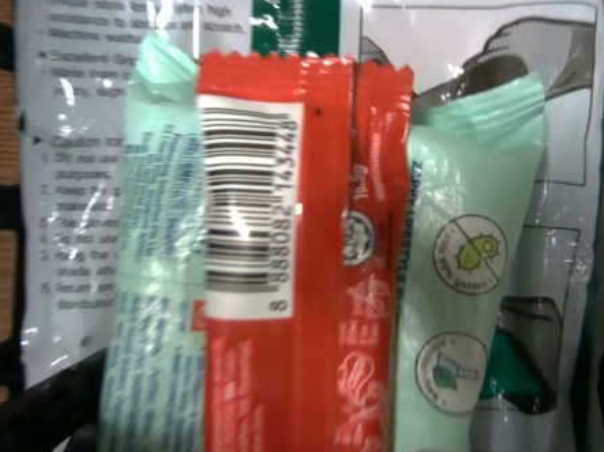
In 3D, how far are the fingertips from the orange-red pouch seen at x=276, y=101 (inches)? Just the number.
Answer:
2.3
Along the hand's own axes, what displacement gets it to the barcode seen at x=251, y=130 (inches)?
Answer:
left: 0.6, up: 2.1, back: 0.3
Does the packet seen at x=475, y=149 lie left or right of the jaws?
Answer:
right
Which way, up or down in the wrist camera picture, should the jaws move so they point straight at the packet seen at x=475, y=149?
Answer:
up
depth from camera for the packet seen at x=475, y=149
Use inches. Just the number.
Answer:
2.9
